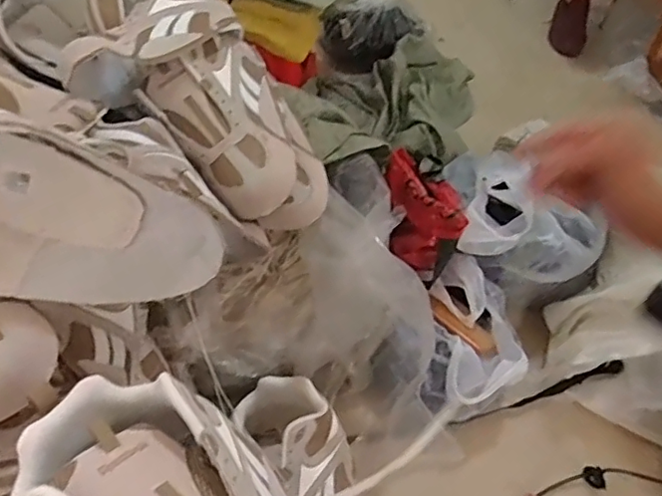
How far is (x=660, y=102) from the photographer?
1.292m

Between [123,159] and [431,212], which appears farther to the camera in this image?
[431,212]

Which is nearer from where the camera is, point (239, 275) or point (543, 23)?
point (239, 275)

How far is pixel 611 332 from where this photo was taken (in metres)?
0.804

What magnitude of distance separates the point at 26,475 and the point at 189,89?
424 millimetres

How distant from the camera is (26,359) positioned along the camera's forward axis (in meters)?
0.485

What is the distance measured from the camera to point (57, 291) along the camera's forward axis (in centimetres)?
52.0

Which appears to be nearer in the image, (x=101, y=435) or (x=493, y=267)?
(x=101, y=435)

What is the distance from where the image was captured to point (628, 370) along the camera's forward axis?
792 millimetres

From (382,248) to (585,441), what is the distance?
0.437 metres

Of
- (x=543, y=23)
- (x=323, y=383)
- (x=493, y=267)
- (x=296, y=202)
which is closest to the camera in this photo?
(x=296, y=202)

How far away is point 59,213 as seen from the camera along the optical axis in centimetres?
51.5

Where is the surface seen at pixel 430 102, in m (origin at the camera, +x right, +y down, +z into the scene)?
(0.199, -0.293, 1.116)

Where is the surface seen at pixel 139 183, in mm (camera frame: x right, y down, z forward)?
(-172, -58, 502)

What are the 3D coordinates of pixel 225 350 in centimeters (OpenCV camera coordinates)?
(-13.2, 12.7, 70.8)

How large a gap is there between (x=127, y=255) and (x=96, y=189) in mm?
67

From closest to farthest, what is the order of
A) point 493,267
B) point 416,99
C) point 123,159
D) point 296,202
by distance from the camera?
point 123,159 → point 296,202 → point 493,267 → point 416,99

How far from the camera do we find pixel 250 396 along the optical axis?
0.711 metres

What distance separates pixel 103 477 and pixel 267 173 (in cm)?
36.7

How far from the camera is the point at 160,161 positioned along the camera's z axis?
1.825 ft

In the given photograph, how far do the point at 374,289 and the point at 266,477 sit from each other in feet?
1.006

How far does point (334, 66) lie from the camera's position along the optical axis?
132.8 cm

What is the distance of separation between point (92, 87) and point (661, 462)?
35.91 inches
